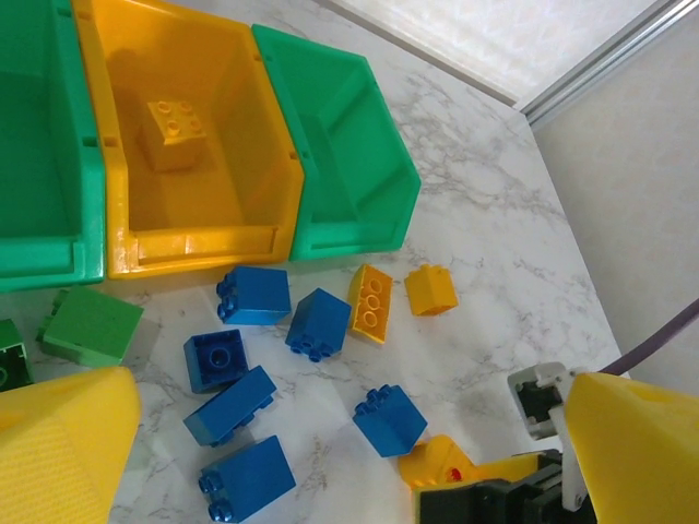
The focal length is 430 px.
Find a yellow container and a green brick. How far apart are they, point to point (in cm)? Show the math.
Yellow container: pixel (186, 207), depth ≈ 31.7 cm
Green brick: pixel (90, 325), depth ≈ 22.5 cm
Offset across the image ≈ 7.5 cm
Depth offset = 31.7 − 22.5 = 9.2 cm
Distance = √(offset across the image² + depth offset²) = √(7.5² + 9.2²) = 11.9 cm
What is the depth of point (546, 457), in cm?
29.8
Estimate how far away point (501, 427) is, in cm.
41.1
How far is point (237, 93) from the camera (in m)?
0.332
